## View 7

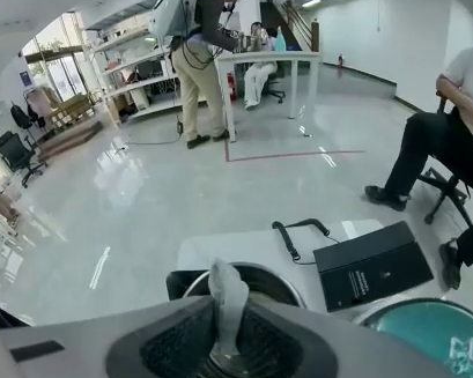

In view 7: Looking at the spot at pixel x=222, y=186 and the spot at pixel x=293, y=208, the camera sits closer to the spot at pixel x=293, y=208.
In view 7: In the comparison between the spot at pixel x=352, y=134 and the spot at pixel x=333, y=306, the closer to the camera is the spot at pixel x=333, y=306.
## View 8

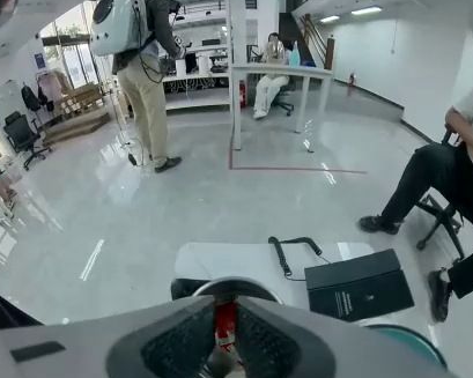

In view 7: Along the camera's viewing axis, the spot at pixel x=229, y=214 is 104.0 cm out.
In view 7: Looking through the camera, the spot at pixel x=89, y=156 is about 209.8 cm away.
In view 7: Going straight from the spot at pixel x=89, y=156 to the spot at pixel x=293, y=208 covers 278.8 cm.
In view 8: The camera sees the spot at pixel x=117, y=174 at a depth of 151.9 cm.
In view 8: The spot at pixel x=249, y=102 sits 312.7 cm from the camera.
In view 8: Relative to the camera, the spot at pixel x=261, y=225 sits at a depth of 102.8 cm.
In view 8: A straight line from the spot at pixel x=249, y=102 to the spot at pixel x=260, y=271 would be 331.1 cm long.
